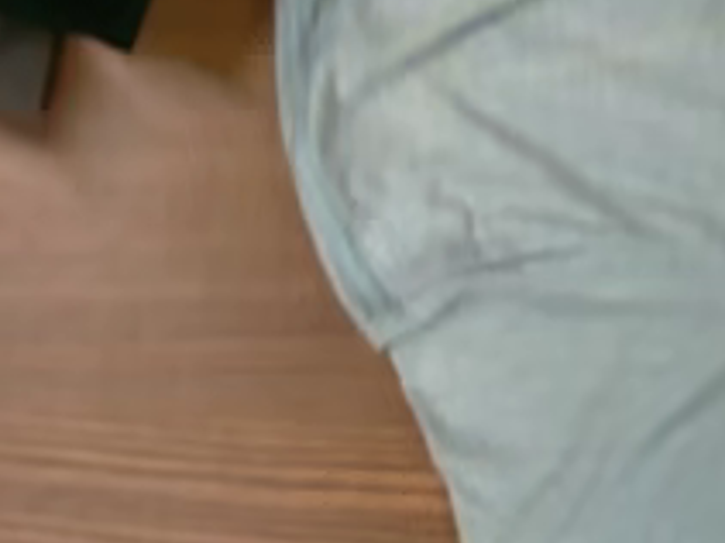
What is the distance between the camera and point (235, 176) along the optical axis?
405mm

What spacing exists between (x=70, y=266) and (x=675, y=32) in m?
0.224

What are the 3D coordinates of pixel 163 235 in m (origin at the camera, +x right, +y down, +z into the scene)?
(-0.065, -0.012, 0.409)

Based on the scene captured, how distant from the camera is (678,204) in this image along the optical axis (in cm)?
38.3

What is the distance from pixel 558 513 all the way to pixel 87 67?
8.80 inches

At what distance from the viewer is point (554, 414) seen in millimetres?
393

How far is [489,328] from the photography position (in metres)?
0.395

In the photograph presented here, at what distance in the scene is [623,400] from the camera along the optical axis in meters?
0.389

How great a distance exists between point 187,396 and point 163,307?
3.2cm

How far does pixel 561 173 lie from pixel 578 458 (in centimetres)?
10.2

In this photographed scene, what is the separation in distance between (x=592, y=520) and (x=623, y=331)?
6.9 cm

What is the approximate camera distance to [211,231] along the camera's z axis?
407mm

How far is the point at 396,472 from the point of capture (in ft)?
1.319

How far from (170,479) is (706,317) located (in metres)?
0.196

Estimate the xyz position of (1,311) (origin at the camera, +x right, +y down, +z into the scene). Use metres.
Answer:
(-0.118, 0.014, 0.418)

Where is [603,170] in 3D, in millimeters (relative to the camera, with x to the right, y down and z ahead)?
(85, -36, 387)

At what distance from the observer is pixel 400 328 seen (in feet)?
1.306

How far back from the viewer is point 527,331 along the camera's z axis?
1.289ft
